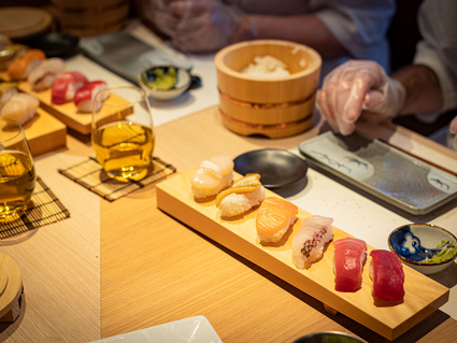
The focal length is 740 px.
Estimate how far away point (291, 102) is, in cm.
101.4
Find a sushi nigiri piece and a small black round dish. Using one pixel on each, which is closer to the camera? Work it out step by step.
Sushi nigiri piece: pixel (386, 277), depth ≈ 73.4 cm
Small black round dish: pixel (272, 167), depth ≈ 94.7 cm
Compare the depths: 73.4 < 94.7
Closer to the camera: sushi nigiri piece
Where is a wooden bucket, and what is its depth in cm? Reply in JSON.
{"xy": [266, 91], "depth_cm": 99.1}
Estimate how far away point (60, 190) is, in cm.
93.8
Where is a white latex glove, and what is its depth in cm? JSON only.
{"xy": [359, 95], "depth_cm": 99.5}
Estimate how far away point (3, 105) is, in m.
1.025
